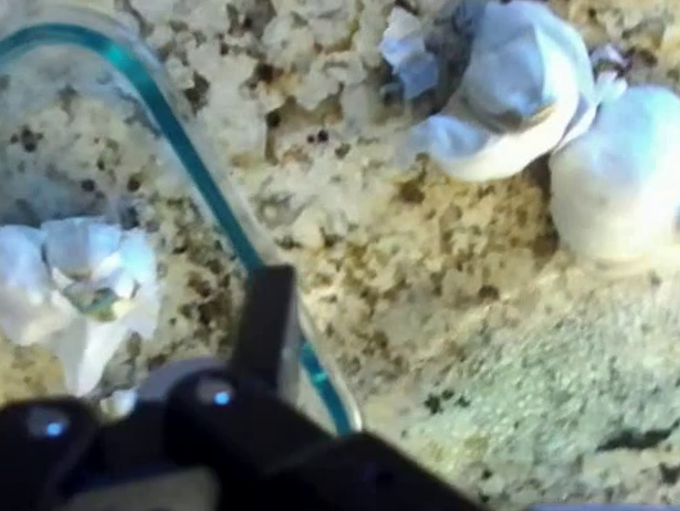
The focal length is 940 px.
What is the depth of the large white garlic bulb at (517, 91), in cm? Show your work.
Physical size ~ 5.6 cm
Endpoints: (465, 180), (561, 20)
Apparent size = sqrt((561 - 465)**2 + (180 - 20)**2) = 187 px
Distance from the camera = focal length * physical size / apparent size = 940 * 5.6 / 187 = 28.1 cm
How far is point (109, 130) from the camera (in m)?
0.306
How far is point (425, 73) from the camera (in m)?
0.307
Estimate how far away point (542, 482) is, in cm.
35.7
